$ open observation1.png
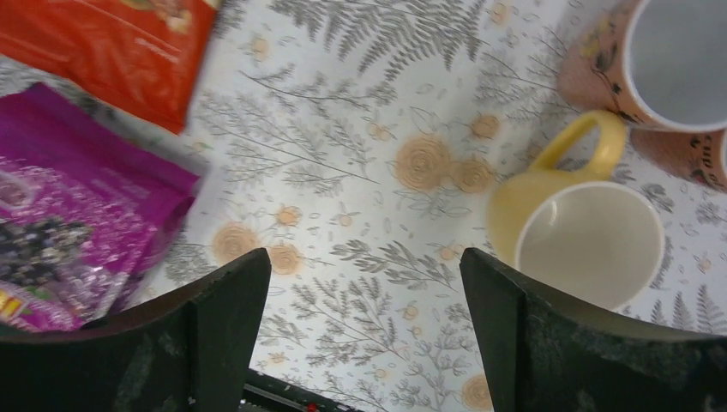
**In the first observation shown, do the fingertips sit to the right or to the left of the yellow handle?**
left

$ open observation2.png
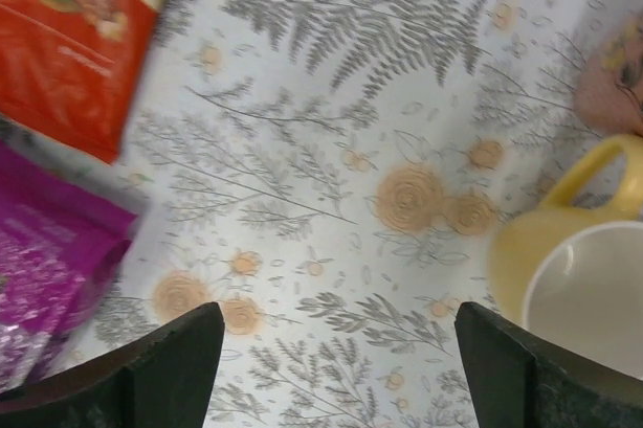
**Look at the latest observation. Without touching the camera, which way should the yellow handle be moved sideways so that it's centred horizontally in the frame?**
left

